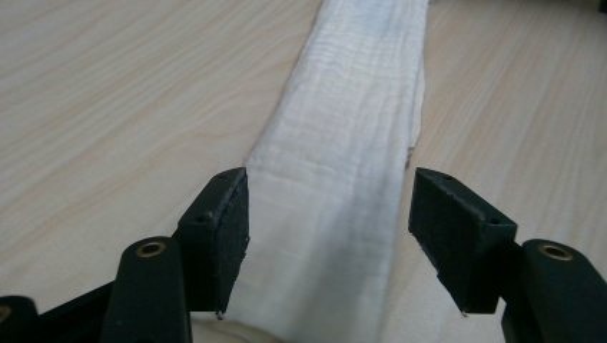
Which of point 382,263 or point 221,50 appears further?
point 221,50

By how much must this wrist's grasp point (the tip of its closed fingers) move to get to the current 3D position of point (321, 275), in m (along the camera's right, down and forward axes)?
(-0.002, 0.038, 0.022)

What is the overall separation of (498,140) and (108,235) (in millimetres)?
210

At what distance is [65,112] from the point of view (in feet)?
0.56

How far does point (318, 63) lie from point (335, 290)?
5.45 inches

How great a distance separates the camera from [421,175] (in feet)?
0.31

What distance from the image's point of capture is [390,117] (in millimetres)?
182

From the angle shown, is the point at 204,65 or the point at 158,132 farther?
the point at 204,65

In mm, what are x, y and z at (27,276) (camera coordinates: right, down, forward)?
(-114, 44, 128)

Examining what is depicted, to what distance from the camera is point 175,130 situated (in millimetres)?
168

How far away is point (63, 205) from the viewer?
0.14 metres

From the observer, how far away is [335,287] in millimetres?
134

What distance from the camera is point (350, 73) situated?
7.78 inches

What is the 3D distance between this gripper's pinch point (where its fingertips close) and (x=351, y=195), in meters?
0.04

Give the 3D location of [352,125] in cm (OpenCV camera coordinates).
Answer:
(2.8, -2.7, 17.7)

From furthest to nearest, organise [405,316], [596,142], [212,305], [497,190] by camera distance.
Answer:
[596,142]
[497,190]
[405,316]
[212,305]

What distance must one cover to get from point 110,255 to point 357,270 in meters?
0.11

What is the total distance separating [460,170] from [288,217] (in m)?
0.10

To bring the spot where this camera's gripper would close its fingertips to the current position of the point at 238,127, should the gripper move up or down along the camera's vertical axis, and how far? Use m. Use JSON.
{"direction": "up", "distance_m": 0.032}

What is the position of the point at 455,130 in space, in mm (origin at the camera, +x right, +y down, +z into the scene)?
(89, -24, 180)

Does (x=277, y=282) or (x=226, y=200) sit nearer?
(x=226, y=200)

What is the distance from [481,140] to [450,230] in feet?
0.40

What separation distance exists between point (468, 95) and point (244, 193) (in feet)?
0.55

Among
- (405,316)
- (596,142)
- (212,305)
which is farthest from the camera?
(596,142)

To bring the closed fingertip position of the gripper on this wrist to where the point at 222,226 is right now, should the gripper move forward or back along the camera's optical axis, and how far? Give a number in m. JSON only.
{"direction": "back", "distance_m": 0.042}

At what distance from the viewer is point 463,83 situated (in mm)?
200

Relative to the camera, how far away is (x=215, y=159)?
161 mm
